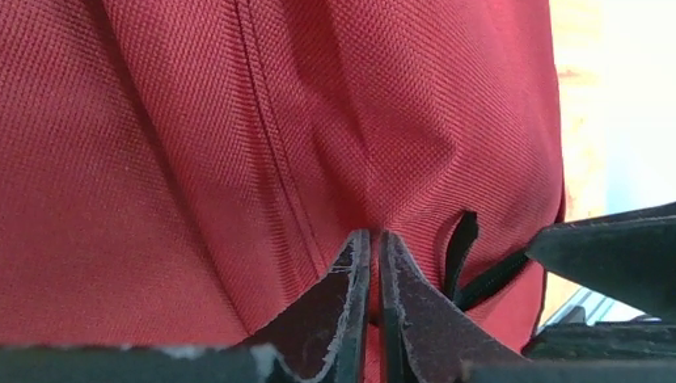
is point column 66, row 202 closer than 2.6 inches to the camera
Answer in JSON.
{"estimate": false}
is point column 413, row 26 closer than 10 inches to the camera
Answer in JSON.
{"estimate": true}
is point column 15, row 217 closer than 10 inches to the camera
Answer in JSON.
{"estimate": true}
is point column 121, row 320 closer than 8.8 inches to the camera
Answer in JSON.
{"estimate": true}
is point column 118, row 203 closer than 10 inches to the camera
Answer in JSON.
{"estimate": true}
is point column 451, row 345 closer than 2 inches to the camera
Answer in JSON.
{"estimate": false}
